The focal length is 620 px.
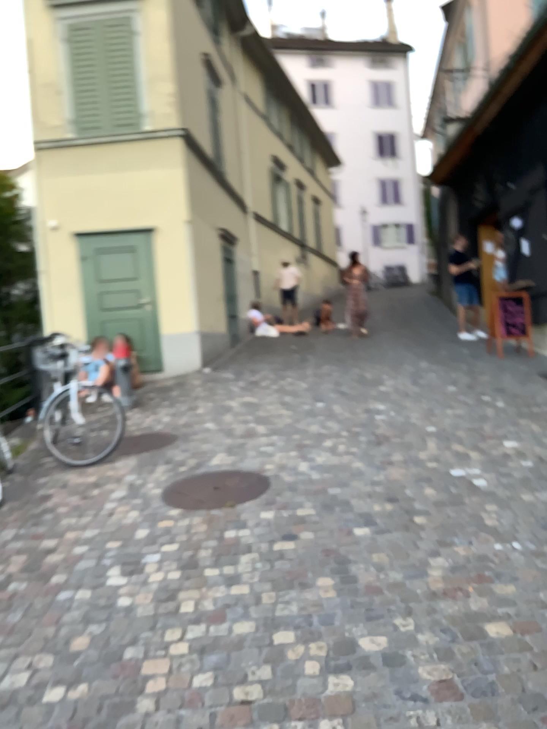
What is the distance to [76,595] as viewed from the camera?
114 inches

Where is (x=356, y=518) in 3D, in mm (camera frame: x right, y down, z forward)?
(477, 922, 3514)

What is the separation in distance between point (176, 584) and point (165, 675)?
0.69 metres

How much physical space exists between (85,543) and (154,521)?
1.39 ft

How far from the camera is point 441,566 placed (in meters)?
2.88

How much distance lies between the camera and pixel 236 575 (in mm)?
2965

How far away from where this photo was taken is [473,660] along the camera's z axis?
2.18 meters

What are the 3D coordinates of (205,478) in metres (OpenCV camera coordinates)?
(-0.48, 0.87, 4.39)

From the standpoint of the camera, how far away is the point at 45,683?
88.7 inches

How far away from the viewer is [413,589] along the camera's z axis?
2689 mm

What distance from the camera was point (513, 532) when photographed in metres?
3.18

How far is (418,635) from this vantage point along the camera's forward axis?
236 cm

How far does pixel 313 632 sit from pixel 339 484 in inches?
66.2

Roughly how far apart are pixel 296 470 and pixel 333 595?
1755 millimetres

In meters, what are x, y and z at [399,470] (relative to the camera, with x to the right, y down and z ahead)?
(0.88, 0.78, 4.27)

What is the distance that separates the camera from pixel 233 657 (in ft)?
7.62
